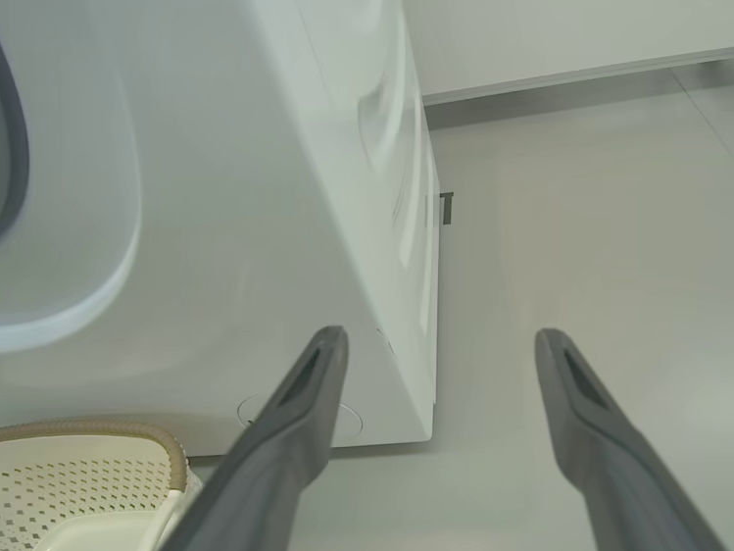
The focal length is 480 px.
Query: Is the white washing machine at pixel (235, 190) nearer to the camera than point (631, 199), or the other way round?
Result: The white washing machine at pixel (235, 190).
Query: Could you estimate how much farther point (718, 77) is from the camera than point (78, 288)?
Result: 50.3 cm.
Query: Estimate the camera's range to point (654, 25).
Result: 77.5 cm.
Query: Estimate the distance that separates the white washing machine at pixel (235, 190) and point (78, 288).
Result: 17.0 cm.
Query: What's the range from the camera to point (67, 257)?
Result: 34.6 cm.
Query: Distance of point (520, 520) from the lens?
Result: 41.7 cm.
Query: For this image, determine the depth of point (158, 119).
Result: 24.6 cm.
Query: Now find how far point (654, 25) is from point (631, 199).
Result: 33.7 cm.
